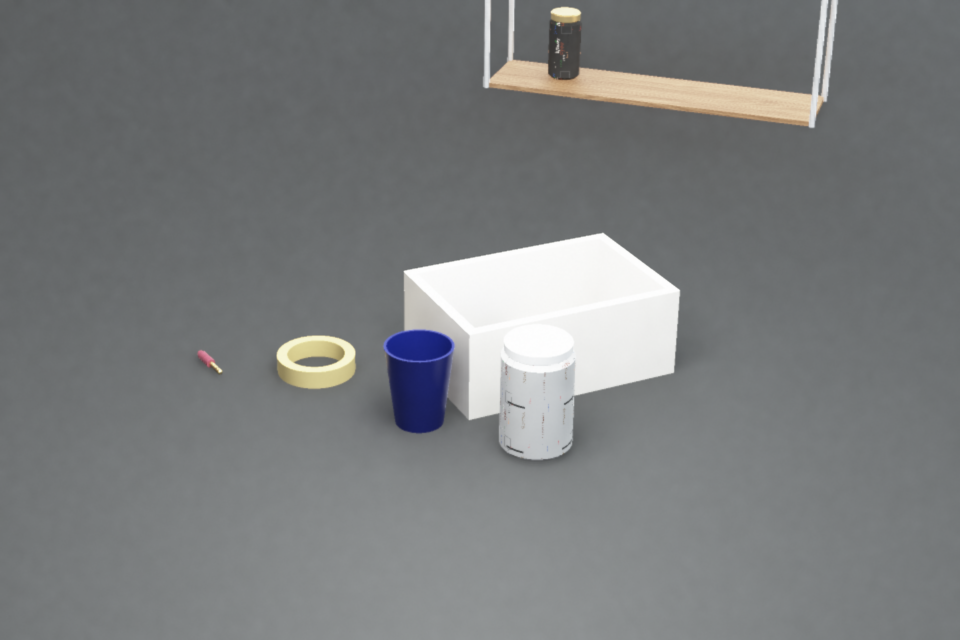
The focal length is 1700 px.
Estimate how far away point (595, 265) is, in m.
2.36
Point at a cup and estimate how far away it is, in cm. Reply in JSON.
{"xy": [419, 378], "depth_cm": 205.6}
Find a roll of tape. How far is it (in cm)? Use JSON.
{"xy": [316, 373], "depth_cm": 219.1}
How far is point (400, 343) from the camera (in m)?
2.11
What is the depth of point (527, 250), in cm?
230.4
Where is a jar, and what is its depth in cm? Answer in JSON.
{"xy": [537, 392], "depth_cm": 199.8}
